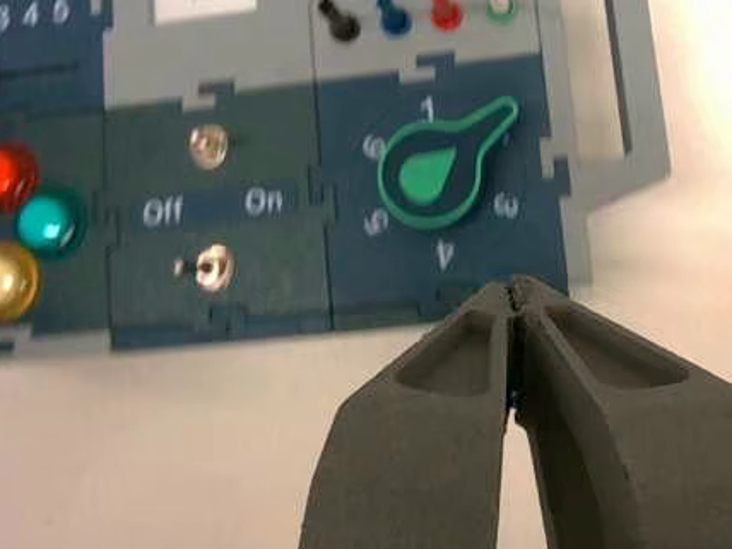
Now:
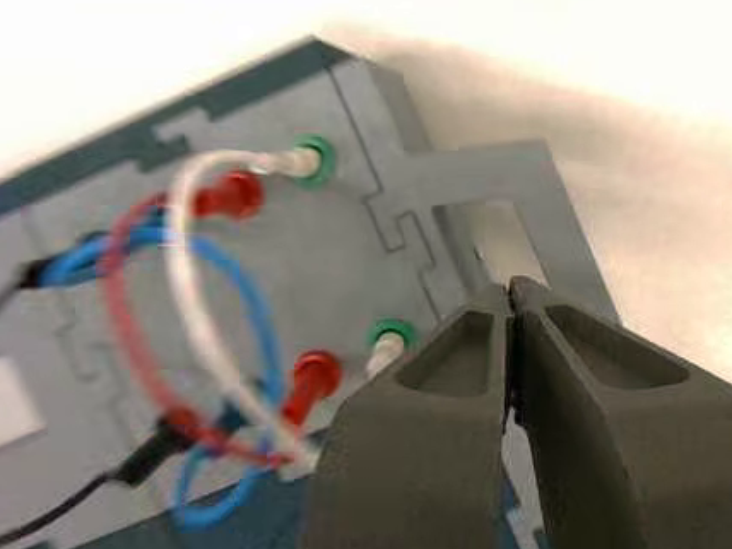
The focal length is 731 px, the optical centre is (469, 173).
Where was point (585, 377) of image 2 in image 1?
on the gripper
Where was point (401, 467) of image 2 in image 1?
on the gripper
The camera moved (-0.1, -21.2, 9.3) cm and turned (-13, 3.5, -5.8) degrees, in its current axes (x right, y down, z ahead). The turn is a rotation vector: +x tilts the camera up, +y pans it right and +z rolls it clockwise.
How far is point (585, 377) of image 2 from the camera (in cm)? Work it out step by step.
Same point in image 1: it moves with the camera, so can't triangulate
Depth ≈ 9.1 cm
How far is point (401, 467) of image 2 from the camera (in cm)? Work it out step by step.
Same point in image 1: it moves with the camera, so can't triangulate
Depth ≈ 7.1 cm
